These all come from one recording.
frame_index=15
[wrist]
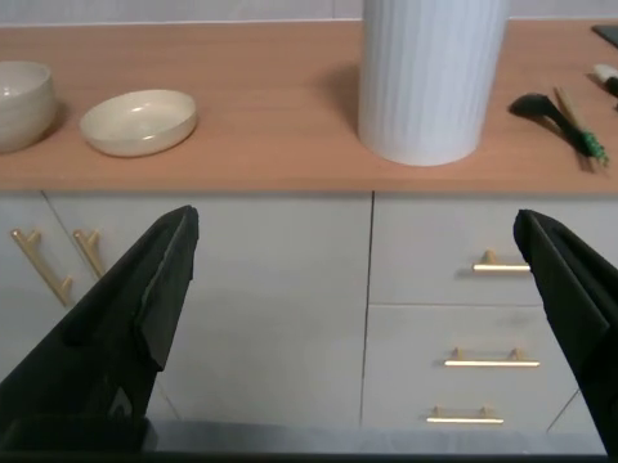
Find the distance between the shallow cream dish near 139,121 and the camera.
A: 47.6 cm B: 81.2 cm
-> A
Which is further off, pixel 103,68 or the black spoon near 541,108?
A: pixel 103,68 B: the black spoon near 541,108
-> A
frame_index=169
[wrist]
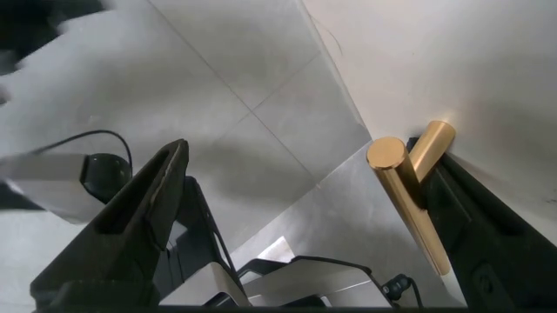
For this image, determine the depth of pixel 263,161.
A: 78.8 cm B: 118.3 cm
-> A
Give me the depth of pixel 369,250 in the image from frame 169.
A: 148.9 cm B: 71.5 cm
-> B
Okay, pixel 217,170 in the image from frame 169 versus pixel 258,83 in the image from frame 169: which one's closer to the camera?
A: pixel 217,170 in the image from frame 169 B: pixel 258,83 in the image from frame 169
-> B
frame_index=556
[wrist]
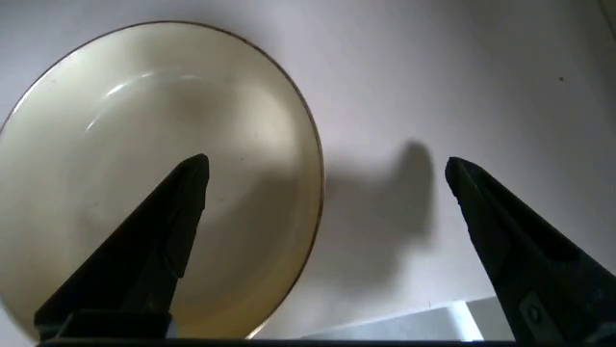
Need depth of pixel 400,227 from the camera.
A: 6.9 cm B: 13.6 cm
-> B
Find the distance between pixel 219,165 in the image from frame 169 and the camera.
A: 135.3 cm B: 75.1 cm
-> B
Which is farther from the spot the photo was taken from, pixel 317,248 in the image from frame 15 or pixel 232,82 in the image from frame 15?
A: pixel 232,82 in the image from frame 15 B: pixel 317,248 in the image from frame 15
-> A
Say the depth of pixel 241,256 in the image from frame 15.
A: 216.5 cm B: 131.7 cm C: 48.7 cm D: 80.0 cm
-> C
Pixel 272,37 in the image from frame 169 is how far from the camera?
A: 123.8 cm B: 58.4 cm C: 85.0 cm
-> B
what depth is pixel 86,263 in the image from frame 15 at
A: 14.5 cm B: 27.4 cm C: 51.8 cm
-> C
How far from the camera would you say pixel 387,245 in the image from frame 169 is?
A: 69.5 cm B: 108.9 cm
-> A
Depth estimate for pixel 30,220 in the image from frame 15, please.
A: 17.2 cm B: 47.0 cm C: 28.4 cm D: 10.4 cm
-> B
